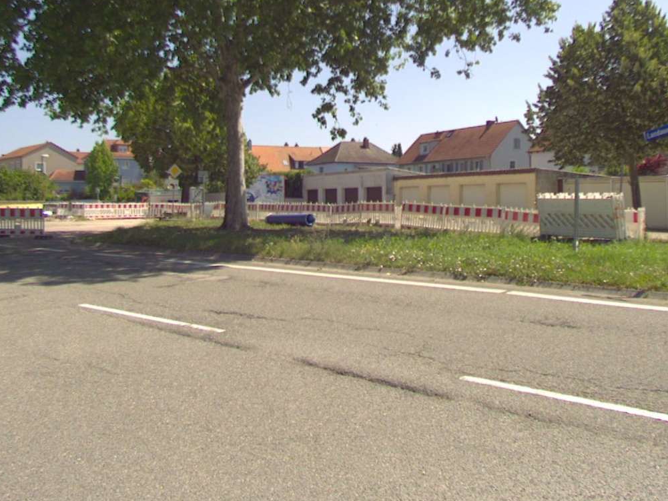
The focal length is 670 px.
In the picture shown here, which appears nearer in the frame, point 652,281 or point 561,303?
point 561,303

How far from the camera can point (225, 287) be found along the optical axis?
10481 millimetres

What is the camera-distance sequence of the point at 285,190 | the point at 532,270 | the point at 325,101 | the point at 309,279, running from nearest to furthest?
the point at 532,270 < the point at 309,279 < the point at 325,101 < the point at 285,190

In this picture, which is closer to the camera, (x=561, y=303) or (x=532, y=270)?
(x=561, y=303)

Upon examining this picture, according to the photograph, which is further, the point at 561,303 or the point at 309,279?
the point at 309,279

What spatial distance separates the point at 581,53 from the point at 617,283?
49.5 ft

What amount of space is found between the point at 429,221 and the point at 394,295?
1295cm

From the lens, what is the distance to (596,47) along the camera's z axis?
21838 mm

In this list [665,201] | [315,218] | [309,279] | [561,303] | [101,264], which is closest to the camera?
[561,303]

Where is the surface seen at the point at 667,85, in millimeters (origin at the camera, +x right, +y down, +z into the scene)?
(10366, -4957, 20238)

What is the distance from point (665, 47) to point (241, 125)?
14314mm

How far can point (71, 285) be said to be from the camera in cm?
1127

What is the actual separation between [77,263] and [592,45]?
58.9 ft

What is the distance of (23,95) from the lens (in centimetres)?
1919

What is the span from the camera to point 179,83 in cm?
2581

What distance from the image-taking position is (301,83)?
2204 centimetres

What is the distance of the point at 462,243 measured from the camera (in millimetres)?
15074

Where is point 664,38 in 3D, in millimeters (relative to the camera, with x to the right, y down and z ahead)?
(11017, -6833, 21523)

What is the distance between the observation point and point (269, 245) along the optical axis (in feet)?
48.9

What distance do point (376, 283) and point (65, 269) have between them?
6.85 m

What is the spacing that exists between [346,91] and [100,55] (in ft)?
31.3

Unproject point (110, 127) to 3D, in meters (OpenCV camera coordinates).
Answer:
(-9.46, -5.07, 27.95)

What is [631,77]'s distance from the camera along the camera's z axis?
20.4 m
